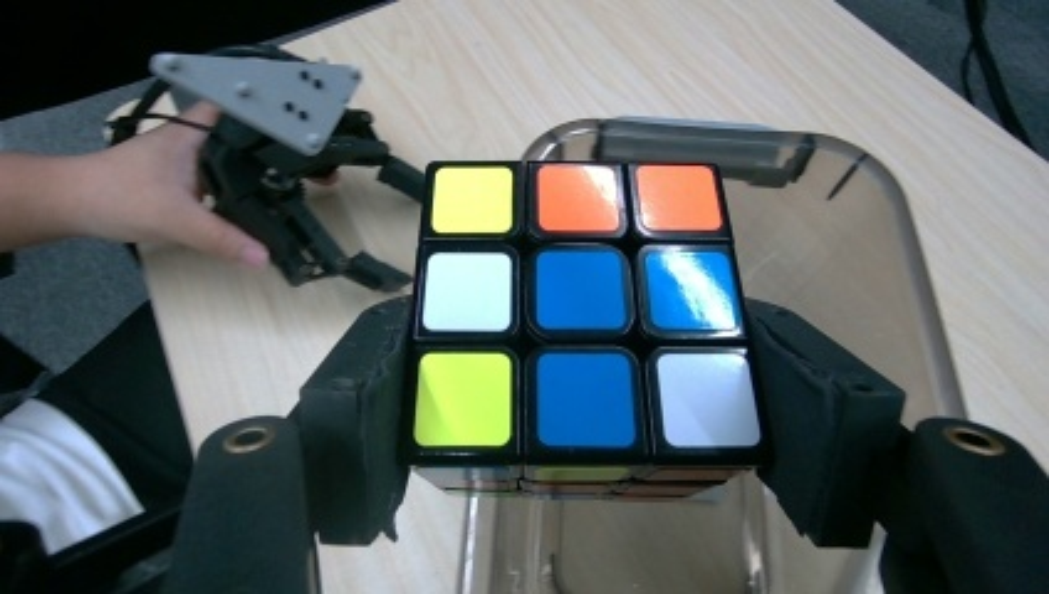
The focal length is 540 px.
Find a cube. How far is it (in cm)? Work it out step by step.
Pixel: (582, 325)
Endpoints: (411, 330), (745, 330)
Apparent size = 745 - 411 = 334 px
True size: about 5.5 cm
Depth = focal length * true size / apparent size = 540 * 5.5 / 334 = 8.9 cm
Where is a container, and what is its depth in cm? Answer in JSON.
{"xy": [891, 285], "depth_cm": 21.1}
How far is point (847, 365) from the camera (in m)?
0.074
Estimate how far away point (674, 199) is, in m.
0.101
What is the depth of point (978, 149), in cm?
39.5
